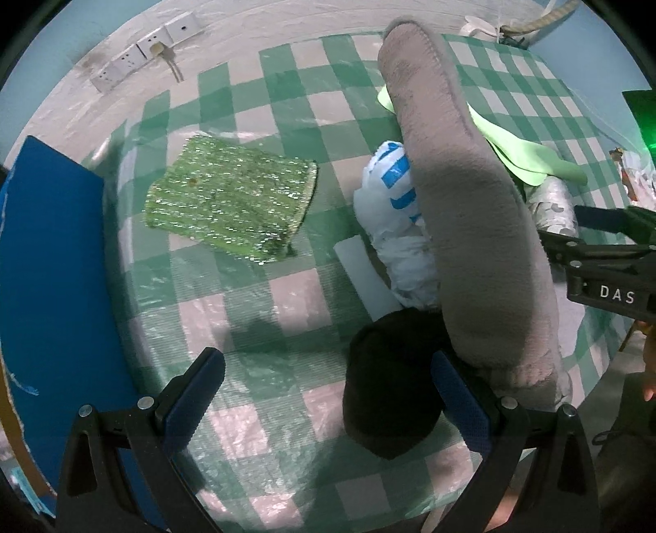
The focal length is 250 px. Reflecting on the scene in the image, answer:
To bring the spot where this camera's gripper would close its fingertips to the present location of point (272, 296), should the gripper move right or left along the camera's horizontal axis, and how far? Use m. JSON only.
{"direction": "left", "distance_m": 0.032}

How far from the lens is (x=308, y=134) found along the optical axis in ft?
0.533

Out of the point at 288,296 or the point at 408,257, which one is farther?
the point at 288,296

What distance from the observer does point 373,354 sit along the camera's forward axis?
11.6 cm

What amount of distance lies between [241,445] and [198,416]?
2.82 inches

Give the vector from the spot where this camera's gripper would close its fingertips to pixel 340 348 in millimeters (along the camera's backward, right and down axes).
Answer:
(-13, 9, 7)

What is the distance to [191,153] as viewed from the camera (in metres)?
0.147

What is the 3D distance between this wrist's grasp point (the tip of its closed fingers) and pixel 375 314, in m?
0.035

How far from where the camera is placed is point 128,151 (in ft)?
0.482

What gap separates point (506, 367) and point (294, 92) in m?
0.225

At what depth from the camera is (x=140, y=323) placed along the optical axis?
13.2 centimetres

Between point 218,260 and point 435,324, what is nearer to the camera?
point 435,324

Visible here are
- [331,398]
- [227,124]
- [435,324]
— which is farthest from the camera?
[227,124]

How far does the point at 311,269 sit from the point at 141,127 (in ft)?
0.664

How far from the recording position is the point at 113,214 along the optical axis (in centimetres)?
15.2

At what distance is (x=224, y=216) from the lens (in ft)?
0.453

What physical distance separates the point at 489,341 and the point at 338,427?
10.3cm

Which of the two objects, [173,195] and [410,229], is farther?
[173,195]

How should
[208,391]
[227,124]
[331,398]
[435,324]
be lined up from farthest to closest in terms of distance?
1. [227,124]
2. [331,398]
3. [435,324]
4. [208,391]

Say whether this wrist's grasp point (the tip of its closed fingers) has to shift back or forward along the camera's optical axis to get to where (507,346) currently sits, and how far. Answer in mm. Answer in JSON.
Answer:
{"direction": "back", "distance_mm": 62}

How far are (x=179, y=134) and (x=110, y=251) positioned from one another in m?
0.112

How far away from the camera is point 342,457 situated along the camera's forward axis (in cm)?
12.7

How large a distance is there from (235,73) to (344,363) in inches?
9.74

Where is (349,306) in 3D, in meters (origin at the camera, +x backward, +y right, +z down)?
(-0.148, 0.014, 0.018)

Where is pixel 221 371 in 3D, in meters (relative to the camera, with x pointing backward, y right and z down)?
(-0.101, -0.047, 0.043)

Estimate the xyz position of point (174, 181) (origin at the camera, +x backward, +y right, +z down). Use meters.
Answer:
(-0.141, -0.104, -0.065)

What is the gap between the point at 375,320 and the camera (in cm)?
14.4
